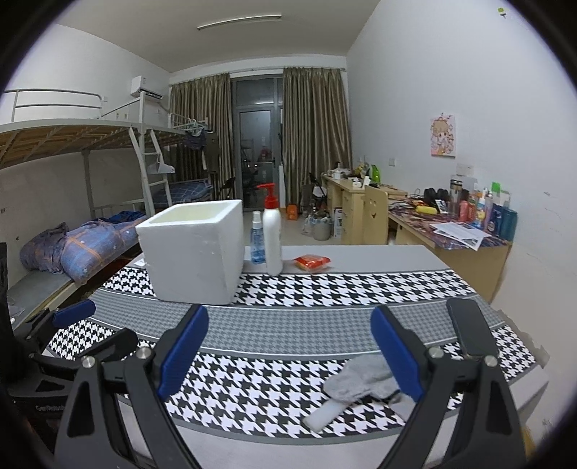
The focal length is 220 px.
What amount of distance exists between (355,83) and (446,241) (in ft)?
11.094

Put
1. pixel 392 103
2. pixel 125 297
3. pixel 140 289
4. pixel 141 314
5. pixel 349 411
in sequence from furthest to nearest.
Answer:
pixel 392 103 → pixel 140 289 → pixel 125 297 → pixel 141 314 → pixel 349 411

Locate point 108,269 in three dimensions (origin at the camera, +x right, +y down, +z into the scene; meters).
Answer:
(-1.661, 0.214, 1.533)

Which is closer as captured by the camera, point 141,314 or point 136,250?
point 141,314

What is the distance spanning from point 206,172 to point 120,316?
380.5cm

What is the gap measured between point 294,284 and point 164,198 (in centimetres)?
316.9

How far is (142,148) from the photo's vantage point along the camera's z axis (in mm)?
1613

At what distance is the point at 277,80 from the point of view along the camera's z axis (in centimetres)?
324.6

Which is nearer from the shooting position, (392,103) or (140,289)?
(140,289)

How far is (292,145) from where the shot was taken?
356.5cm

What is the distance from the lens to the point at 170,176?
3717 mm

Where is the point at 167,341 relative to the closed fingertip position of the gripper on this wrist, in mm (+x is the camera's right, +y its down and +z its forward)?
(-53, 5, -50)

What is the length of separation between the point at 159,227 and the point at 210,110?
4001 millimetres

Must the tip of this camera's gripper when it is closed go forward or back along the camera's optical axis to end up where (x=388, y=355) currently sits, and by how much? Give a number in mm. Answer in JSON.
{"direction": "back", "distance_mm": 40}

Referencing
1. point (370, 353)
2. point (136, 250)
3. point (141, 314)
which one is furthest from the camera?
point (136, 250)

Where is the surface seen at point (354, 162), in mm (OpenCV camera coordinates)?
(1115, -1420, 3447)

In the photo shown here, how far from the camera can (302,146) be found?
11.705 ft

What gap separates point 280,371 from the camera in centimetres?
25.6

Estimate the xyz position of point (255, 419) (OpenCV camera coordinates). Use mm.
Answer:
(-37, 193, 189)

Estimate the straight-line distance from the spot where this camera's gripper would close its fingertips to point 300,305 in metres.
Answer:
0.273

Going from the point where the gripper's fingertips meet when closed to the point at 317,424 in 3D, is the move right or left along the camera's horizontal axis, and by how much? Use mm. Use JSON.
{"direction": "right", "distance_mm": 29}

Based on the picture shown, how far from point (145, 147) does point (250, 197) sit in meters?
2.176

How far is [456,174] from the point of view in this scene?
1.098 m

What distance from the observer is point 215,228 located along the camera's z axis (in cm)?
33.2

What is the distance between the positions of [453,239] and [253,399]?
0.840 m

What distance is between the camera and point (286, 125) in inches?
135.61

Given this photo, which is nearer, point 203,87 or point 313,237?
point 313,237
